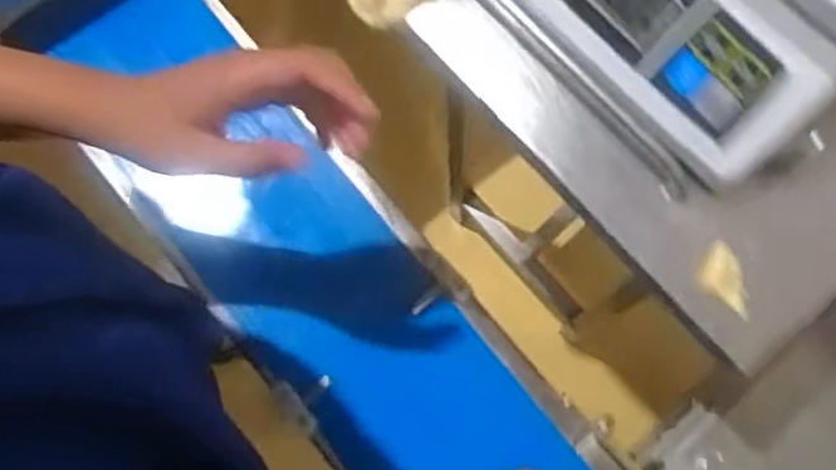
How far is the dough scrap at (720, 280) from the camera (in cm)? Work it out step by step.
Endpoints: (716, 241), (747, 319)
Physical span ≈ 5.1 cm
Apparent span = √((747 - 716)² + (319 - 241)²) = 84 px
Focal length ≈ 800 px
Distance from the camera = focal length · physical span / apparent span = 800 · 5.1 / 84 = 48.6 cm
